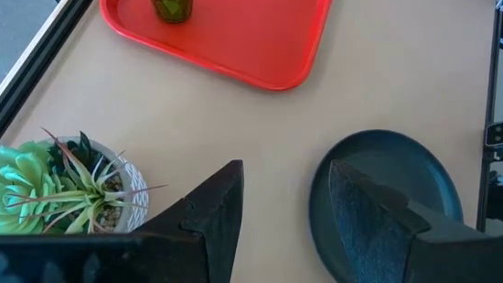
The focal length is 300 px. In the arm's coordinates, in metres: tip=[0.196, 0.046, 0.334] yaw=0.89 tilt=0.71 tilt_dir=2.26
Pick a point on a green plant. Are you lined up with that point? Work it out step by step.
Green plant: at (84, 201)
Spot straight below the gripper: (228, 213)
Gap right in the image ≈ -0.136 m
Gap up in the image ≈ 0.002 m
Image right, in the arm's axes = (cos(yaw), sin(yaw)) = (cos(0.89), sin(0.89)) = (0.629, 0.777)
Image up, in the arm's axes = (-sin(yaw), cos(yaw)) = (-0.777, 0.629)
Move = gap right × image right + gap up × image up = -0.136 × (0.629, 0.777) + 0.002 × (-0.777, 0.629) = (-0.087, -0.104) m
Target = tip + move = (0.196, 0.046) + (-0.087, -0.104) = (0.109, -0.058) m
Length of the move = √((-0.087)² + (-0.104)²) = 0.136 m
Lined up (within 0.02 m)? 0.136 ≥ 0.02, so no
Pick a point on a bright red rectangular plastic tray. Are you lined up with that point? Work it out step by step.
Bright red rectangular plastic tray: at (249, 36)
Spot straight below the gripper: (228, 213)
Gap right in the image ≈ 0.025 m
Gap up in the image ≈ 0.290 m
Image right, in the arm's axes = (cos(yaw), sin(yaw)) = (cos(0.89), sin(0.89)) = (0.629, 0.777)
Image up, in the arm's axes = (-sin(yaw), cos(yaw)) = (-0.777, 0.629)
Move = gap right × image right + gap up × image up = 0.025 × (0.629, 0.777) + 0.290 × (-0.777, 0.629) = (-0.210, 0.202) m
Target = tip + move = (0.196, 0.046) + (-0.210, 0.202) = (-0.014, 0.248) m
Length of the move = √((-0.210)² + 0.202²) = 0.291 m
Lined up (within 0.02 m)? 0.291 ≥ 0.02, so no
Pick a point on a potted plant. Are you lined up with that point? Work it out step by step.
Potted plant: at (55, 186)
Spot straight below the gripper: (228, 213)
Gap right in the image ≈ -0.163 m
Gap up in the image ≈ 0.014 m
Image right, in the arm's axes = (cos(yaw), sin(yaw)) = (cos(0.89), sin(0.89)) = (0.629, 0.777)
Image up, in the arm's axes = (-sin(yaw), cos(yaw)) = (-0.777, 0.629)
Move = gap right × image right + gap up × image up = -0.163 × (0.629, 0.777) + 0.014 × (-0.777, 0.629) = (-0.113, -0.118) m
Target = tip + move = (0.196, 0.046) + (-0.113, -0.118) = (0.083, -0.072) m
Length of the move = √((-0.113)² + (-0.118)²) = 0.163 m
Lined up (within 0.02 m)? 0.163 ≥ 0.02, so no
